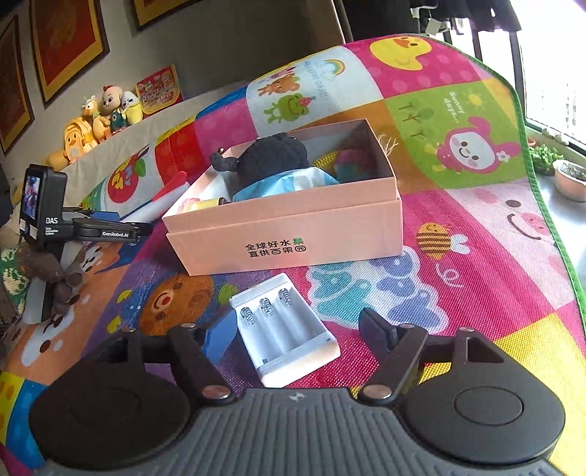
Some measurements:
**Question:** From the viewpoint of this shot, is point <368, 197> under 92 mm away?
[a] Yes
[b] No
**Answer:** [b]

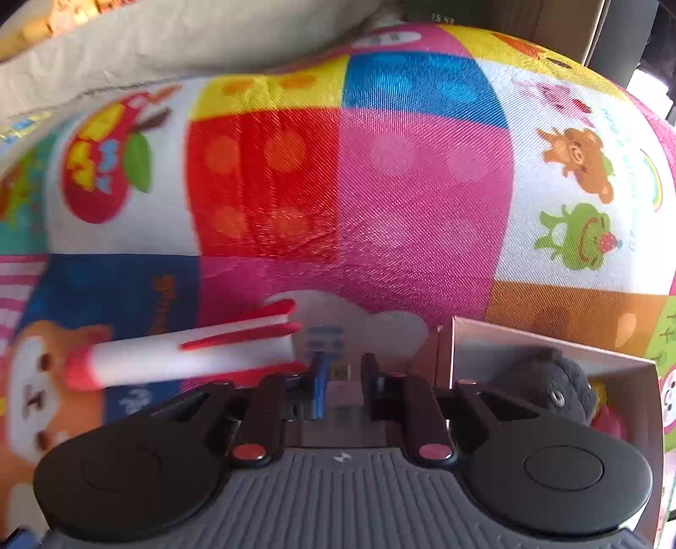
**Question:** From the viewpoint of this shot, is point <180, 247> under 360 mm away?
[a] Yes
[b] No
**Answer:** [a]

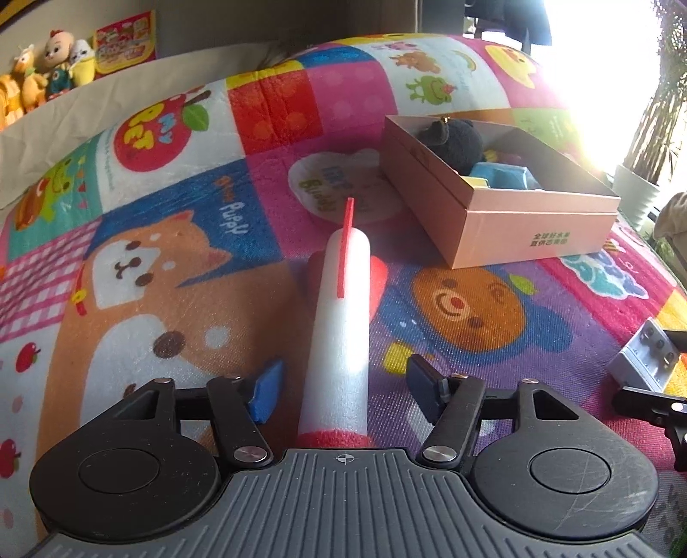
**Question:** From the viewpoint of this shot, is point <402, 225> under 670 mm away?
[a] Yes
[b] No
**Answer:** [a]

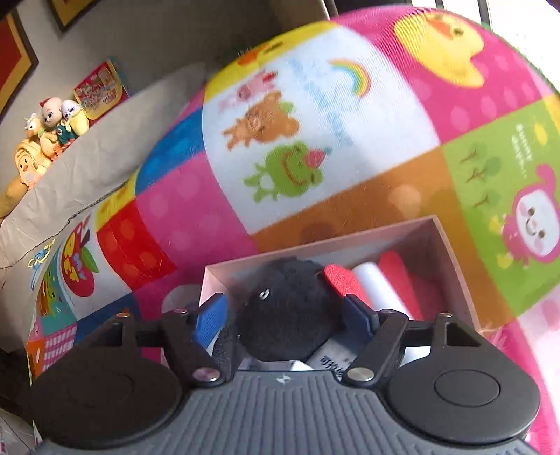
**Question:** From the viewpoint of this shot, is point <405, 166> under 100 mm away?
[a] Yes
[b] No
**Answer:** [b]

